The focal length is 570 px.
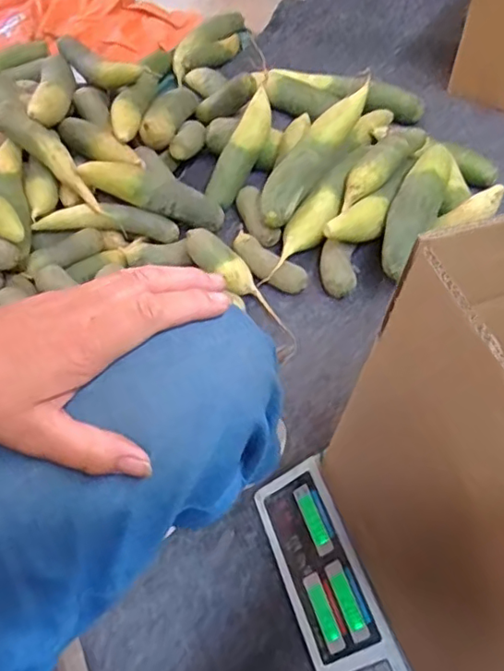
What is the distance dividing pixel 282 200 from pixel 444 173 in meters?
0.27

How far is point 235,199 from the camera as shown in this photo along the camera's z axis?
1021mm

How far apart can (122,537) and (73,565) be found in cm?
3.2

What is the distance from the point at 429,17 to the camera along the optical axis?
1.40m

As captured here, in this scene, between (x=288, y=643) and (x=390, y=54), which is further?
(x=390, y=54)

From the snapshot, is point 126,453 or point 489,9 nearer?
point 126,453

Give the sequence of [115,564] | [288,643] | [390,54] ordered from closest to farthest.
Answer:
[115,564]
[288,643]
[390,54]

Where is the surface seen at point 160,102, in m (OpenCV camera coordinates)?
(-0.172, -0.436, 1.045)

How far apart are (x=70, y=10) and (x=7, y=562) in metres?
1.70

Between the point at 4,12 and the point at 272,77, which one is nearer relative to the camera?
the point at 272,77

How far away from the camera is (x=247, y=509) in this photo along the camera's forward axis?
699 mm

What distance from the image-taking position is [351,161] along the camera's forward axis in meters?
0.99

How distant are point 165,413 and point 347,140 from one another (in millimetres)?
877

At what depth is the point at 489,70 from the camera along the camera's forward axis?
1.17m

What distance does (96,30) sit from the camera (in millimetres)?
1469

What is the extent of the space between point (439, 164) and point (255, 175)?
31.9 centimetres

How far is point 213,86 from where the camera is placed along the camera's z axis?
1212 millimetres

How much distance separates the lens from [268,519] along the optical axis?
678 millimetres

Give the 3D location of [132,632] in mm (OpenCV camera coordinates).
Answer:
(-133, 330, 630)

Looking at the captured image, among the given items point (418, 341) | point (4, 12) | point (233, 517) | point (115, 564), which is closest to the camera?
point (115, 564)

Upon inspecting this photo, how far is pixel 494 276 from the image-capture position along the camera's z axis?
41.7 centimetres

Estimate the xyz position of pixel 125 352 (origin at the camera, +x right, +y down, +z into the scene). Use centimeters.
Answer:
(-6.2, 0.8, 27.4)

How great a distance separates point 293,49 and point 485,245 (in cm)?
115.8
